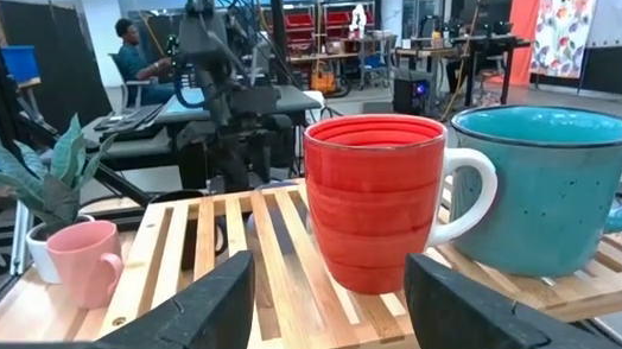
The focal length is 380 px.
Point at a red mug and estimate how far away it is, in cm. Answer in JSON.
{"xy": [373, 201], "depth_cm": 22.1}
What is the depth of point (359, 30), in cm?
510.6
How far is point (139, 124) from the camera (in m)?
1.458
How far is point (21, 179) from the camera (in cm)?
61.8
